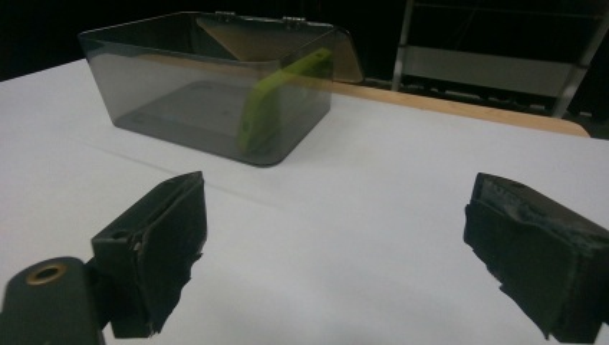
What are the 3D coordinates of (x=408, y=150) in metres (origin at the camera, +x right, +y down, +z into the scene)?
(0.108, -0.022, 0.322)

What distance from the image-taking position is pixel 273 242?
22.1cm

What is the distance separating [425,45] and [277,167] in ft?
5.247

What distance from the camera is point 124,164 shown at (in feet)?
0.977

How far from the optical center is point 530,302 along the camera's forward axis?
0.069 meters

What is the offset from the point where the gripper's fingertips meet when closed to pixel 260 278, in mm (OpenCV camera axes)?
(-36, 60, 84)

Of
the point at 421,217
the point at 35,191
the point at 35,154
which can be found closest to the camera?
the point at 421,217

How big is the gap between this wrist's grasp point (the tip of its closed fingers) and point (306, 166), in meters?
0.186

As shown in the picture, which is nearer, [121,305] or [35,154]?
[121,305]

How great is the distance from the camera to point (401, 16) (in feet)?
5.071

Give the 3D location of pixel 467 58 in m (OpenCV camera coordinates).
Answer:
(0.796, -0.553, 1.510)

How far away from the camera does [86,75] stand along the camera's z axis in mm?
503

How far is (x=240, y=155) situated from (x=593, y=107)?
2006 millimetres

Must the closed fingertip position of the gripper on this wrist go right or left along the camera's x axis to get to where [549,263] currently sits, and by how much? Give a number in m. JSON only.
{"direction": "right", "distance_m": 0.043}

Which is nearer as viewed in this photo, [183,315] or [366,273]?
[183,315]

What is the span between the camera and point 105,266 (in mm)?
61

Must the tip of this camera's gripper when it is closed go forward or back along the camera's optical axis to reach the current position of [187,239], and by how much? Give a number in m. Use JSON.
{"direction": "back", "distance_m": 0.032}

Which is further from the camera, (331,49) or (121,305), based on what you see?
(331,49)

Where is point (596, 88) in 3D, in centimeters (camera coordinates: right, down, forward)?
(142.0, -40.5, 150.7)

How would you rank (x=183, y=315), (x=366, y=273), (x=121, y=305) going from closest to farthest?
(x=121, y=305)
(x=183, y=315)
(x=366, y=273)

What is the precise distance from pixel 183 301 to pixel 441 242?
0.176m

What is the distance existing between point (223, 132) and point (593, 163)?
14.24 inches

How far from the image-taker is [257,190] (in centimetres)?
26.8

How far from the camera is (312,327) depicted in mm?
172

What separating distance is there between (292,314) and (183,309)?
0.063 m

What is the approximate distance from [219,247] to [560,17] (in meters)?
1.794

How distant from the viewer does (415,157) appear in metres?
0.312
